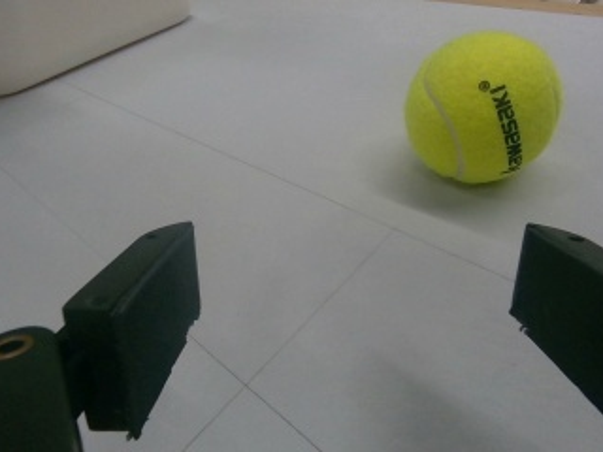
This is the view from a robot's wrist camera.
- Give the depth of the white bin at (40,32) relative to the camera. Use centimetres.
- 35.4 cm
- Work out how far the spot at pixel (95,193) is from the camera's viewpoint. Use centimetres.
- 24.1 cm
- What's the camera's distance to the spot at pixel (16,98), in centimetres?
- 36.6 cm
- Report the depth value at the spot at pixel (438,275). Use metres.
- 0.162 m
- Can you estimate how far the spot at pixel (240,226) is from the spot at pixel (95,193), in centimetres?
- 10.0 cm
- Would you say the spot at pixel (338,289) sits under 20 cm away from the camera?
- yes
